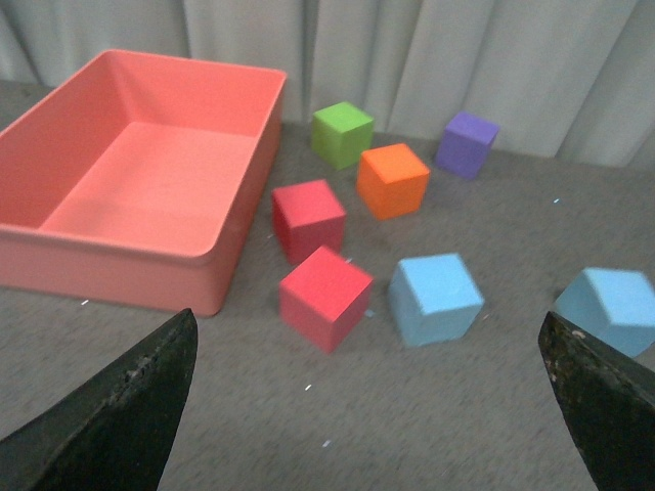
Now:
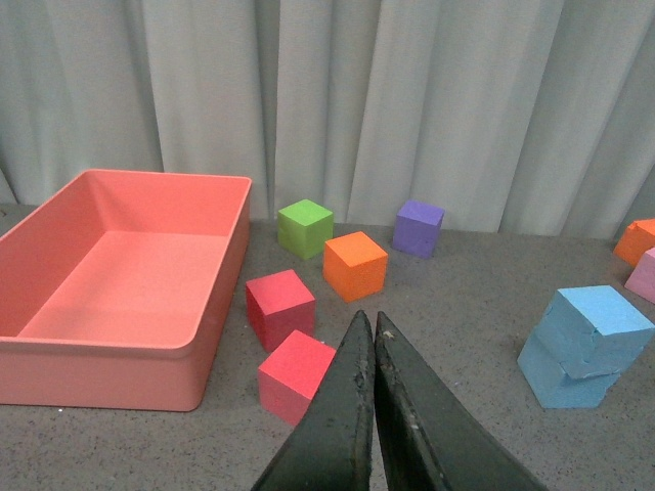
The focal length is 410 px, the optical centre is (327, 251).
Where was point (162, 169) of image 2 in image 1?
[188, 54]
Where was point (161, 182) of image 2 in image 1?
[187, 70]
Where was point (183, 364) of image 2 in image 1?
[203, 272]
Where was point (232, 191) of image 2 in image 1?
[265, 86]
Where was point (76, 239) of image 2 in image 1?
[98, 128]
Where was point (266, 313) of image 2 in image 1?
[292, 225]
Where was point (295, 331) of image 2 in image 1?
[321, 247]
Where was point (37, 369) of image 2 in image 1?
[57, 262]
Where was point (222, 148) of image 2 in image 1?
[256, 35]
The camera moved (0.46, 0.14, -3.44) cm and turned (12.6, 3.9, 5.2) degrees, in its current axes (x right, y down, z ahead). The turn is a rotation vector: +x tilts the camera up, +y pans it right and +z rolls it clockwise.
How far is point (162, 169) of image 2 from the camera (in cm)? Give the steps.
In image 1: (188, 54)
Lens distortion: small
With the camera's turn undone = (188, 54) rotated by (-12.6, -3.9, -5.2) degrees = (155, 166)
Disparity in x = 155 - 162 = -7 px, too small to triangulate
Depth: about 68.9 cm
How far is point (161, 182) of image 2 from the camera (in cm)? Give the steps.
In image 1: (187, 70)
Lens distortion: small
With the camera's turn undone = (187, 70) rotated by (-12.6, -3.9, -5.2) degrees = (154, 180)
Disparity in x = 154 - 161 = -7 px, too small to triangulate
Depth: about 59.8 cm
